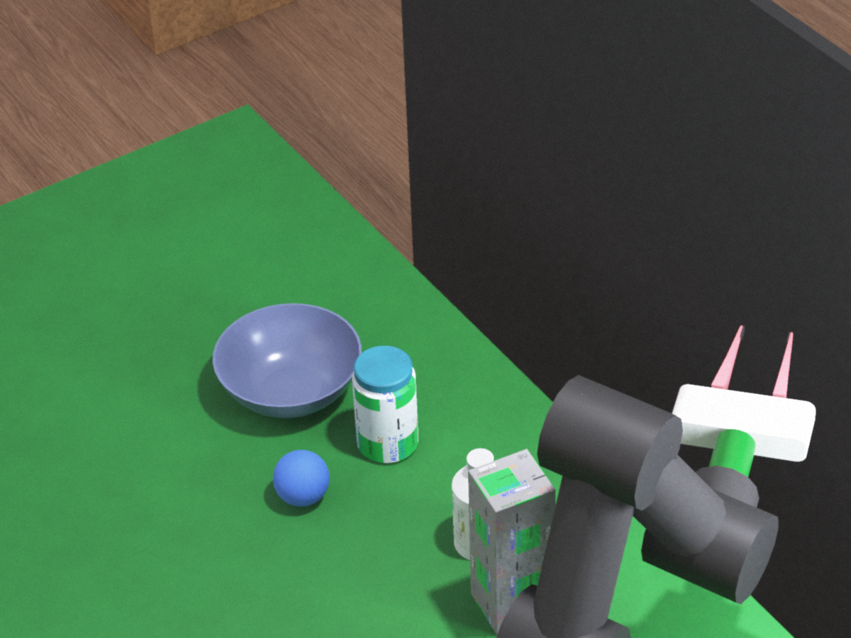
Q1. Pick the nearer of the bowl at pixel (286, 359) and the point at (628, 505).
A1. point at (628, 505)

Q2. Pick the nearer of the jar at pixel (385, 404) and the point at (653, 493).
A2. point at (653, 493)

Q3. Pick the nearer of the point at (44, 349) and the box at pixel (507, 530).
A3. box at pixel (507, 530)

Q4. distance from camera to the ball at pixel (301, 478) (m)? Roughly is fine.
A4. 2.4

